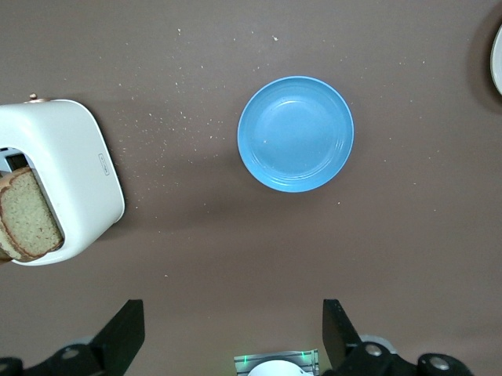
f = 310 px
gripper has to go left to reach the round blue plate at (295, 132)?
No
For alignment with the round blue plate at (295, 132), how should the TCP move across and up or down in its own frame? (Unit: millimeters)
Right: 82 mm, then up: 132 mm
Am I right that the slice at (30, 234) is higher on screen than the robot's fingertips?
Yes
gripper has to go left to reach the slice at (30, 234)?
Yes
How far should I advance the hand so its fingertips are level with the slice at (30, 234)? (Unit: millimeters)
206 mm
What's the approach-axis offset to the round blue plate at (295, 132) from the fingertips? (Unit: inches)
15.0 in
